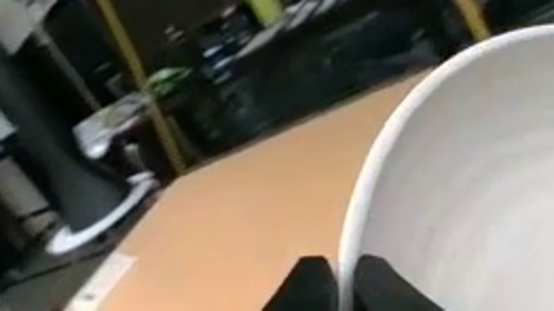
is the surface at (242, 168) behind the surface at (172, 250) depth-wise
yep
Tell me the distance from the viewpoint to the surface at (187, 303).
1.07m
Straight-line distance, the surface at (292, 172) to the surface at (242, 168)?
0.24m
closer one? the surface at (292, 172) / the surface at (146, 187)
the surface at (292, 172)
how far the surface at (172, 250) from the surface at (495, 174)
1.22m
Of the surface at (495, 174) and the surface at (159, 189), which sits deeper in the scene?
the surface at (159, 189)
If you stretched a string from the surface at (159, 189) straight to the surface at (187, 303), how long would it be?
1.26m
